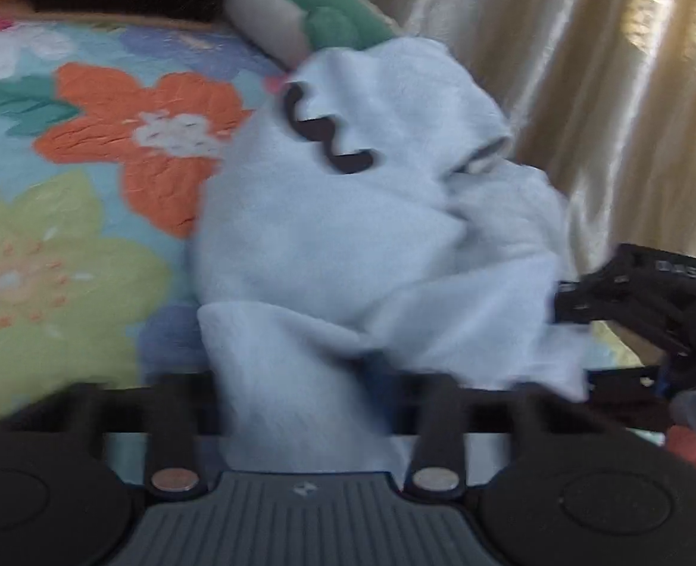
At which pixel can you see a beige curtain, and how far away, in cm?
(565, 58), 52.1 cm

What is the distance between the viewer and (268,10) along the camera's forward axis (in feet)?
1.097

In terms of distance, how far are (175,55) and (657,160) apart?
1.827 ft

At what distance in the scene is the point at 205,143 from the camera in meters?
0.242

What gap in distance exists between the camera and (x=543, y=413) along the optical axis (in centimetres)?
8.1

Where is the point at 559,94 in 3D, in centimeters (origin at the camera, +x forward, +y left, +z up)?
(54.8, -31.2, 26.2)

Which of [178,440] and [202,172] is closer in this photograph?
[178,440]

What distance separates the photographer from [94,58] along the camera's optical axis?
0.794ft

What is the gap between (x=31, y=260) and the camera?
13.7 cm

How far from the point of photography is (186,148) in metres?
0.230

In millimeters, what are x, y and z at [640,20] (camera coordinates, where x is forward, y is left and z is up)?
(389, -378, 310)

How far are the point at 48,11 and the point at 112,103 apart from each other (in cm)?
14.4

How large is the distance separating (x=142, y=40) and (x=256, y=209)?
0.797 ft

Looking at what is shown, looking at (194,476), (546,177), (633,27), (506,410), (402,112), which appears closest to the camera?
(194,476)

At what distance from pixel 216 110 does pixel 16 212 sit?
0.523ft

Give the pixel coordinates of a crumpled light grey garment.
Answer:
(356, 248)

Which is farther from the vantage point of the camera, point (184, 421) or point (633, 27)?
point (633, 27)

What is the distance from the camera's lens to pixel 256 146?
176 mm

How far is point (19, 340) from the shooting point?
0.117 meters
